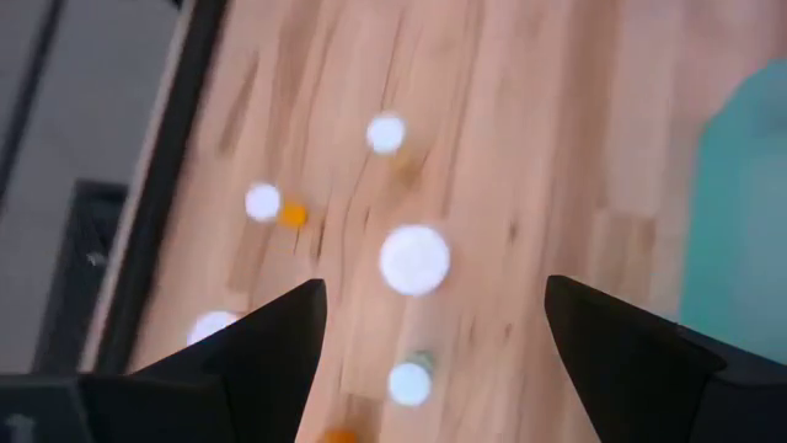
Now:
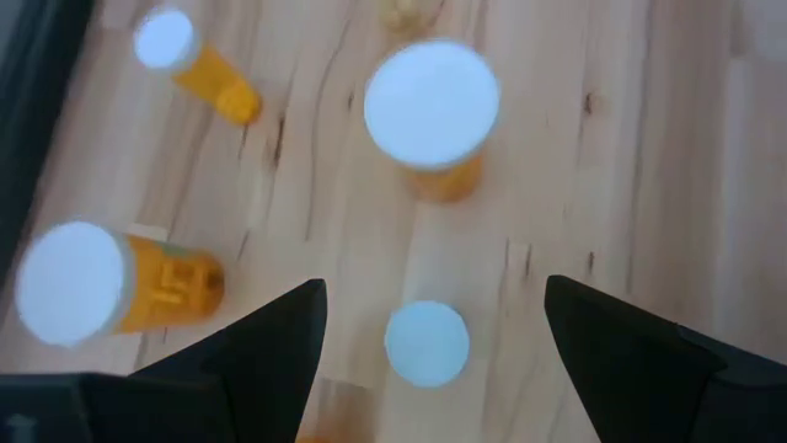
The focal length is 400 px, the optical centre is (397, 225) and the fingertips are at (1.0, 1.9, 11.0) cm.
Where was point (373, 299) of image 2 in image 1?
[379, 349]
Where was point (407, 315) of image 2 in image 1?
[399, 361]
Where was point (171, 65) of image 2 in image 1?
[266, 218]
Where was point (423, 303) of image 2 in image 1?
[409, 355]
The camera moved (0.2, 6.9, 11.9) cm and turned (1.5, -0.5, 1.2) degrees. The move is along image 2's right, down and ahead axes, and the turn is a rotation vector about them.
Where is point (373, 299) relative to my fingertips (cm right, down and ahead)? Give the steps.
In image 1: (379, 349)
Lens distortion: small
With the camera's turn undone = (379, 349) rotated by (-1.5, 0.5, -1.2) degrees = (385, 361)
Shift in y = 361 - 299 = 62 px
Pixels from centre = 361 - 225 = 136 px
Depth = (focal length × move down - pixels from centre × move ahead) / shift = (400 × 6.9 - 136 × 11.9) / 62 = (2760 - 1618.4) / 62 = 1141.6 / 62 = 18.4 cm
Right of the camera = (x - centre x) × depth / focal length = (373 - 397) × 18.4 / 400 = -1.1 cm
Down from the camera = (y - centre y) × depth / focal length = (299 - 225) × 18.4 / 400 = 3.4 cm
Offset = (right, down, depth) - fingertips = (-1.1, 3.4, 18.4) - (1.0, 1.9, 11.0) = (-2.1, 1.5, 7.4) cm
If I closed now, would that point be between the fingertips? no
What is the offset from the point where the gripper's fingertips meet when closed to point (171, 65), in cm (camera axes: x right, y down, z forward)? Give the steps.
In image 1: (266, 218)
Lens distortion: small
With the camera's turn undone = (266, 218) rotated by (-1.5, 0.5, -1.2) degrees = (270, 231)
Shift in y = 231 - 65 = 166 px
Pixels from centre = 231 - 225 = 6 px
Depth = (focal length × move down - pixels from centre × move ahead) / shift = (400 × 6.9 - 6 × 11.9) / 166 = (2760 - 71.4) / 166 = 2688.6 / 166 = 16.2 cm
Right of the camera = (x - centre x) × depth / focal length = (171 - 397) × 16.2 / 400 = -9.2 cm
Down from the camera = (y - centre y) × depth / focal length = (65 - 225) × 16.2 / 400 = -6.5 cm
Offset = (right, down, depth) - fingertips = (-9.2, -6.5, 16.2) - (1.0, 1.9, 11.0) = (-10.2, -8.4, 5.2) cm
If I closed now, would that point be between the fingertips? no
